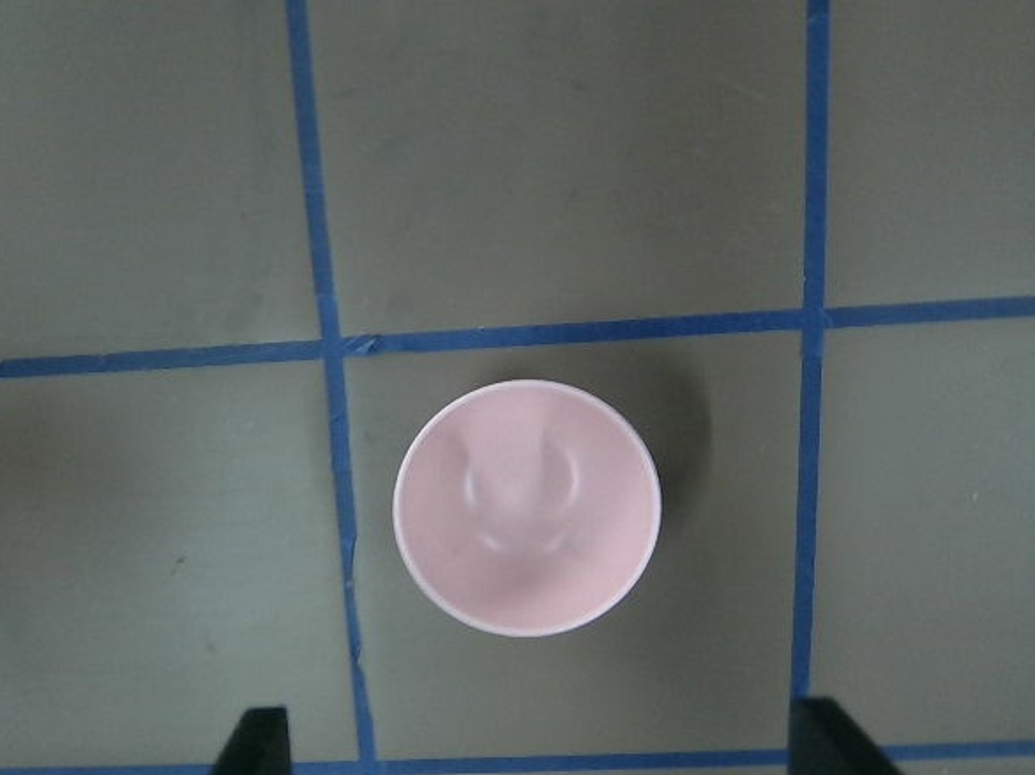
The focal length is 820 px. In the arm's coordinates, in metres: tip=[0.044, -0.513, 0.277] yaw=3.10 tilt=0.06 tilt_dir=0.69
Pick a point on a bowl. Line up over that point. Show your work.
Bowl: at (527, 512)
Where the gripper would land: (522, 469)
Error right in the picture ~ 0.002 m
Error up in the picture ~ -0.023 m
Picture right, in the arm's axes = (cos(yaw), sin(yaw)) = (cos(3.10), sin(3.10)) = (-0.999, 0.042)
Picture up, in the arm's axes = (-sin(yaw), cos(yaw)) = (-0.042, -0.999)
Move = error right * picture right + error up * picture up = 0.002 * (-0.999, 0.042) + (-0.023) * (-0.042, -0.999) = (-0.001, 0.023) m
Goal = tip + move = (0.044, -0.513) + (-0.001, 0.023) = (0.043, -0.490) m
Length of the move = sqrt((-0.001)**2 + 0.023**2) = 0.023 m
Lined up already (within 0.02 m)? 0.023 >= 0.02, so no
